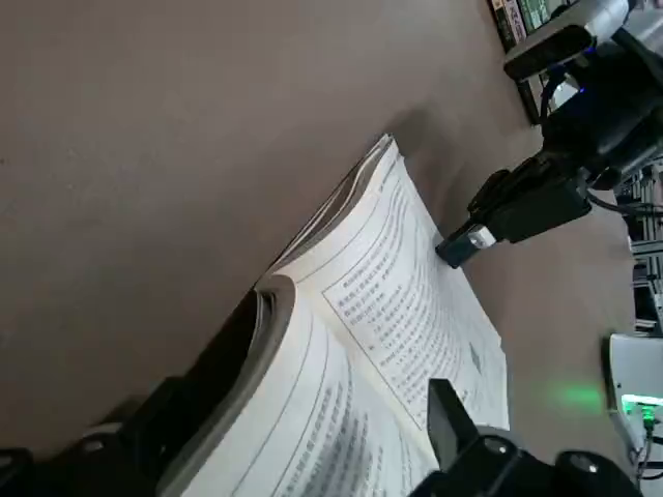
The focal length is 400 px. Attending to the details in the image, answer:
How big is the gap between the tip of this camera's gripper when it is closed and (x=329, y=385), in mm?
18

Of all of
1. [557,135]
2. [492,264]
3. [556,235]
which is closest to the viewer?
[557,135]

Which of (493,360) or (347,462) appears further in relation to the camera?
(493,360)

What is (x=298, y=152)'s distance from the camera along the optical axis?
0.779 feet

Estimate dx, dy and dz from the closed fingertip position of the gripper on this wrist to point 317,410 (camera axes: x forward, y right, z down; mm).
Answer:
(4, 2, 12)

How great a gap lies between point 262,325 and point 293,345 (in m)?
0.028

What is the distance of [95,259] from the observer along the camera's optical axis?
149 millimetres

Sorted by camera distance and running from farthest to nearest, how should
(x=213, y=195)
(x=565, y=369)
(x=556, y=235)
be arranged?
(x=556, y=235) → (x=565, y=369) → (x=213, y=195)

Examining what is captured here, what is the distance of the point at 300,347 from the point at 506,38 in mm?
604

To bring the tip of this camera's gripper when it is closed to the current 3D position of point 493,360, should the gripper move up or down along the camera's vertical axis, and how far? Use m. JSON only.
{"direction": "down", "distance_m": 0.044}

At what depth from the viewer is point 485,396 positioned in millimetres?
306

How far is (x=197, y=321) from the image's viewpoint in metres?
0.173

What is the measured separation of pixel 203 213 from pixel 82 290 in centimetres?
6.0

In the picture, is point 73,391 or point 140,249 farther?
point 140,249

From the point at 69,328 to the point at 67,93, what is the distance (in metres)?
0.088

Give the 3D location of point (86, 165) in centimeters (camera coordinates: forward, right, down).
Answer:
(15.2, -9.4, -3.4)

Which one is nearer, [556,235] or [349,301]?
[349,301]

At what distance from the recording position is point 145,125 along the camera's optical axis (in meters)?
0.171

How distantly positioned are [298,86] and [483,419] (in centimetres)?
26.2

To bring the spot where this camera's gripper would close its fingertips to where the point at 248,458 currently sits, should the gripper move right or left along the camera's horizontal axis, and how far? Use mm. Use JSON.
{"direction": "left", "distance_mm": 19}

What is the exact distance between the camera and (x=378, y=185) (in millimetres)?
249

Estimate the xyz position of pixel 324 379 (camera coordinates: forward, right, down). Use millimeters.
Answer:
(170, -4, 53)

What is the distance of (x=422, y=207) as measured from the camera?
32.8 centimetres

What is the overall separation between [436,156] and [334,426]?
0.275 m

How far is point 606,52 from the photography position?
0.282 meters

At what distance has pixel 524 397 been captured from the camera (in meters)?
0.422

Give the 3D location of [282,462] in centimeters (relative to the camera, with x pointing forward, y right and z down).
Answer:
(13.9, -1.8, 7.2)
